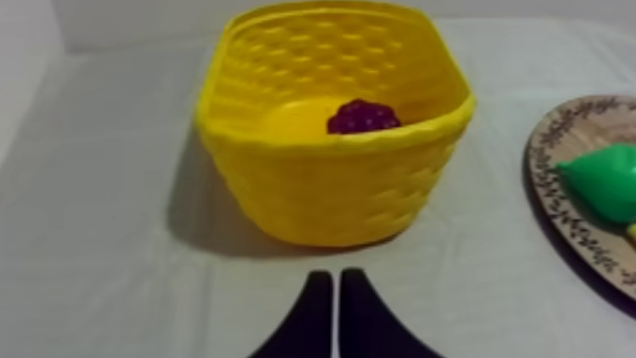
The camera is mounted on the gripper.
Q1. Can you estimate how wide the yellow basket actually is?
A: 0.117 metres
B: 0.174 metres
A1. B

